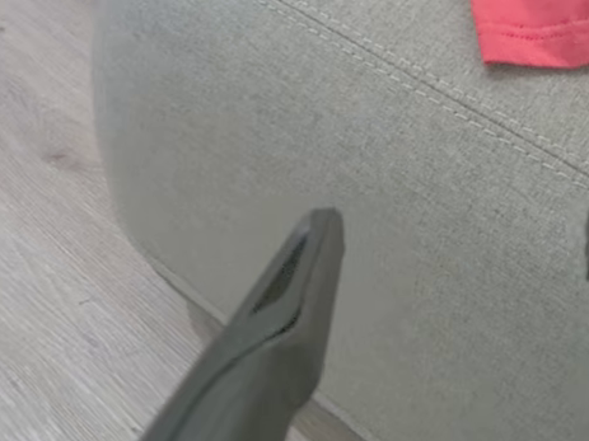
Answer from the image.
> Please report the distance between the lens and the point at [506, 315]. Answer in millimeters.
249
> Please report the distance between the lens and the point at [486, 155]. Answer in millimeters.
237
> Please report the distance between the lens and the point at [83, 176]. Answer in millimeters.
675
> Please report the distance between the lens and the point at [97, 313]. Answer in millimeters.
574
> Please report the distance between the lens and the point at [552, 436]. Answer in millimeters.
262
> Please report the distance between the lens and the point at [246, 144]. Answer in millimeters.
317
